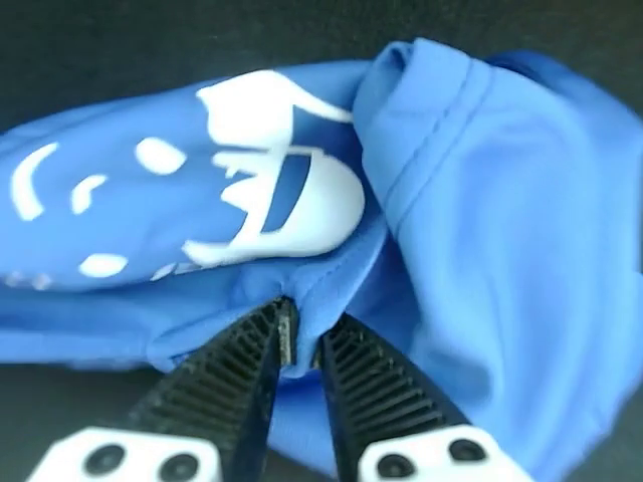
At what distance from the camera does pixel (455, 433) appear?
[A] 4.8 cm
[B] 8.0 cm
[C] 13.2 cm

B

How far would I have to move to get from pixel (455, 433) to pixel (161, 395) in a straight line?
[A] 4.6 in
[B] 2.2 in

B

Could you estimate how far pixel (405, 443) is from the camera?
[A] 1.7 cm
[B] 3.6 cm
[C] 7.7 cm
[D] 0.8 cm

C

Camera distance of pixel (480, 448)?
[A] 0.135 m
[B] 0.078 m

B

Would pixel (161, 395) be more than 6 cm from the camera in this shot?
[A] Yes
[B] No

A

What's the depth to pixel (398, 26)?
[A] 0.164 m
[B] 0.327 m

A

